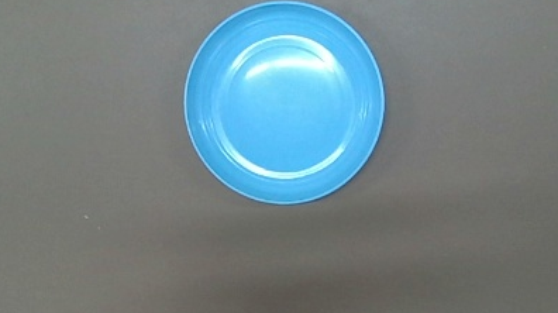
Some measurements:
Width across the blue plate at <285, 89>, please. Answer: It measures about 19.6 cm.
